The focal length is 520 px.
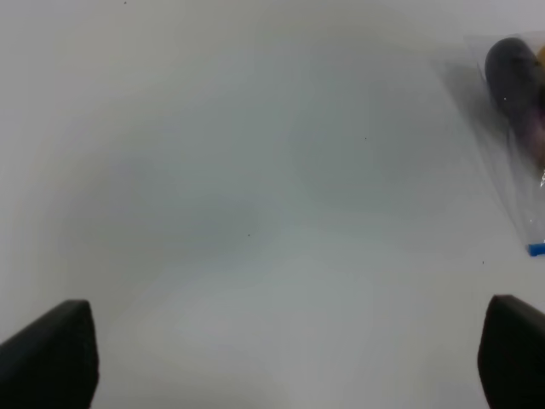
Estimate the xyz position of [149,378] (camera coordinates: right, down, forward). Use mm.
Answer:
(-74, 108, 317)

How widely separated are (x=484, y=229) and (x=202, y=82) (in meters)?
0.253

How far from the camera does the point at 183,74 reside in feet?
1.462

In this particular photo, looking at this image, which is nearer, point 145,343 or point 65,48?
point 145,343

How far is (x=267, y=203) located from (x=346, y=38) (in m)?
0.191

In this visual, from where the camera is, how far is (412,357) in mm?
319

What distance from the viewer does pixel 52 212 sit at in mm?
375

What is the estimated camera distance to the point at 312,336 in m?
0.329

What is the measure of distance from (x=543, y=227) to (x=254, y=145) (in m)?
0.217

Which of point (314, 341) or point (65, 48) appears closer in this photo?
point (314, 341)

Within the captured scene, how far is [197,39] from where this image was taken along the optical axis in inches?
18.55

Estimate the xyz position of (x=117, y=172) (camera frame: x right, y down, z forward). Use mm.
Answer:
(-116, -22, 391)

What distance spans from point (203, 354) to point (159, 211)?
4.29 inches

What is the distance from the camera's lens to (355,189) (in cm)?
38.6

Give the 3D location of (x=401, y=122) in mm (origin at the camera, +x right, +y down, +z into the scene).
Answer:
(105, -64, 421)

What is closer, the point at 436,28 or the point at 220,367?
the point at 220,367

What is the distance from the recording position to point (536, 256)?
0.356 meters

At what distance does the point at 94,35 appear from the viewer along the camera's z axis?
1.548 ft

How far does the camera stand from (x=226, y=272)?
353 millimetres

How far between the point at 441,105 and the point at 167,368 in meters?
0.297

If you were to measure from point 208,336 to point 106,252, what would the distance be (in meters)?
0.095
